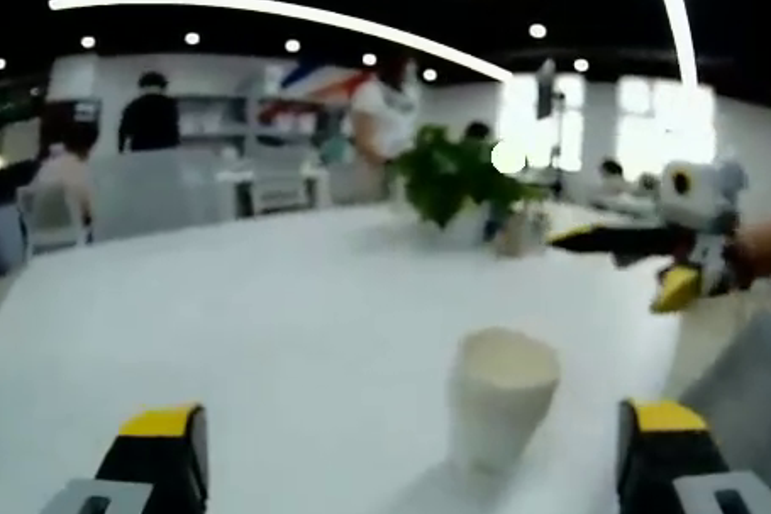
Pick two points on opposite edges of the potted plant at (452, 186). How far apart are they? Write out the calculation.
True size ≈ 23.0 cm
Edge pixels: (422, 216), (490, 150)
Apparent size = √((490 - 422)² + (216 - 150)²) = 95 px
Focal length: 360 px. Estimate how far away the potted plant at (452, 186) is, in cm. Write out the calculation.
Distance = focal length × true size / apparent size = 360 × 23.0 / 95 = 87.2 cm
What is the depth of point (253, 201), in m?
2.768
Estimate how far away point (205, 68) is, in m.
4.143
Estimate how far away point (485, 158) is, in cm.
79.6
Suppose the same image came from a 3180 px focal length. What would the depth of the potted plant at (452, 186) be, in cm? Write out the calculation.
Distance = focal length × true size / apparent size = 3180 × 23.0 / 95 = 769.9 cm
